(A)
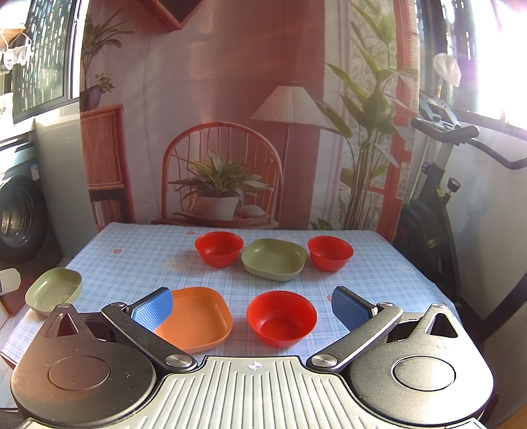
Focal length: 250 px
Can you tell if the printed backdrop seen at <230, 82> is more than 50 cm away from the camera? yes
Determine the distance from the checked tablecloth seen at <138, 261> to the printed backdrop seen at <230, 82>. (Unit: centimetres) 58.5 cm
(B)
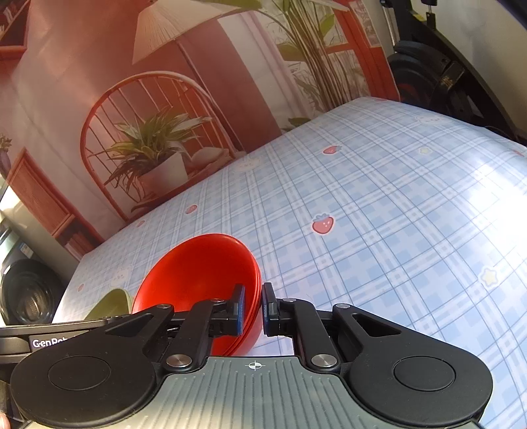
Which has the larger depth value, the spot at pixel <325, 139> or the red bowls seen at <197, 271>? the spot at pixel <325, 139>
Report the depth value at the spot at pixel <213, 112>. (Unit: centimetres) 56.7 cm
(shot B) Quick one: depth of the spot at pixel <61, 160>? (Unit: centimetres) 54.1 cm
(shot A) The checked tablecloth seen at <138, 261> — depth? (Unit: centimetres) 58.4 cm
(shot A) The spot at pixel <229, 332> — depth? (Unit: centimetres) 37.8 cm
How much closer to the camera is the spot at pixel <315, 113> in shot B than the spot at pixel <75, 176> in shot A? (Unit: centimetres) 51.2 cm
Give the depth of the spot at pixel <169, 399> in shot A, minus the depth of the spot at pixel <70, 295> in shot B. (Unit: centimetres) -45.6 cm
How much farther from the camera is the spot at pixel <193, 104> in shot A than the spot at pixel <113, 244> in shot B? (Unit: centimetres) 13.3 cm
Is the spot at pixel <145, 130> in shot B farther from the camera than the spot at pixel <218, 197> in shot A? no
